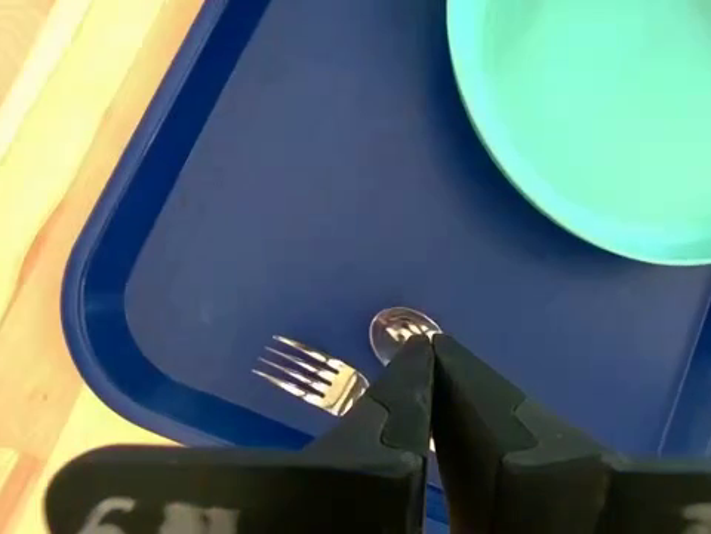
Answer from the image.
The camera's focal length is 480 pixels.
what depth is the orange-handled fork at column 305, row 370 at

25.3 centimeters or so.

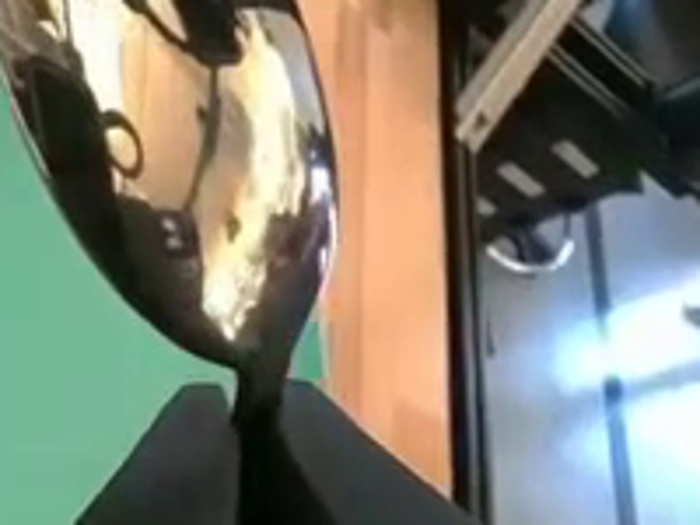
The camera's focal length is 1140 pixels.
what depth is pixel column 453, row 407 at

59.0 centimeters or so.

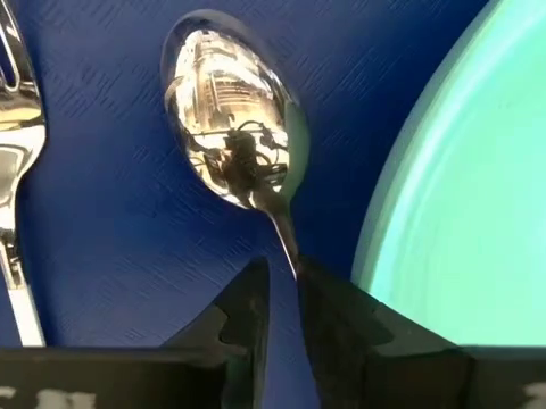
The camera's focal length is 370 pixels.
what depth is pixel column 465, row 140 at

11.6 centimeters or so.

